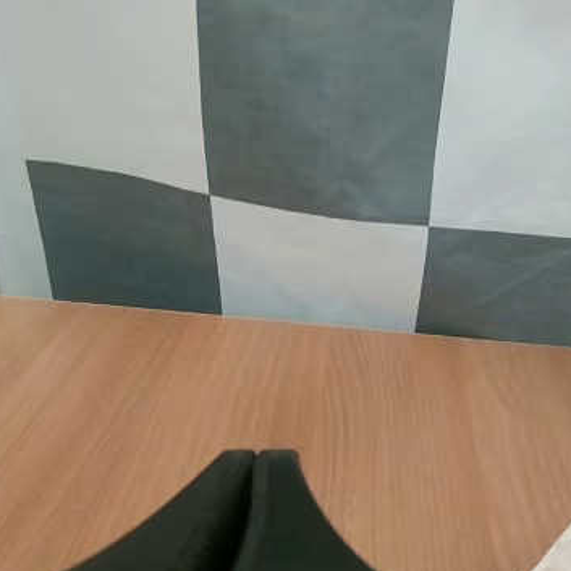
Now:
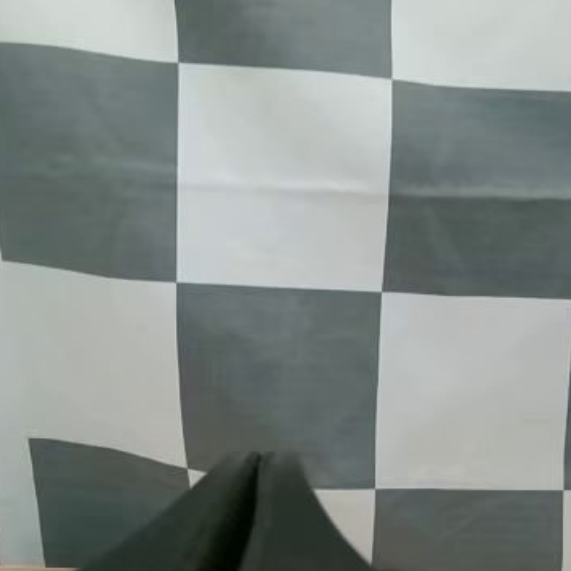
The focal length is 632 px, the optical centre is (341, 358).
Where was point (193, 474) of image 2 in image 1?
[217, 205]
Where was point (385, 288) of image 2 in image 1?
out of view
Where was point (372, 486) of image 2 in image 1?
[426, 222]
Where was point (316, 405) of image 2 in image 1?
[365, 117]
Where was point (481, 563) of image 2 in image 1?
[542, 323]
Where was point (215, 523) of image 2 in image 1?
on the gripper
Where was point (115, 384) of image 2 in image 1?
[124, 80]
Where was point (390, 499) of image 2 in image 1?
[445, 239]
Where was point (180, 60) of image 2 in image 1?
out of view
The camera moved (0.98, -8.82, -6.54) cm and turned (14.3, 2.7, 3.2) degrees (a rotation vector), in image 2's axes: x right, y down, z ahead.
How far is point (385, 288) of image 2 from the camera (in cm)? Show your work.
Same point in image 1: out of view, so can't triangulate
Depth ~ 48.8 cm
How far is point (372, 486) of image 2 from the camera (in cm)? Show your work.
Same point in image 1: (426, 222)
Lens distortion: small
Without the rotation = (426, 222) rotated by (-14.3, -2.7, -3.2) degrees = (391, 378)
Shift in y = 378 - 486 = -108 px
Pixels from centre = 378 - 358 = 20 px
Depth = (focal length * move down - pixels from centre * move ahead) / shift = (632 * (-8.82) - 20 * (-6.54)) / (-108) = (-5574.24 - (-130.8)) / (-108) = -5443.44 / (-108) = 50.4 cm
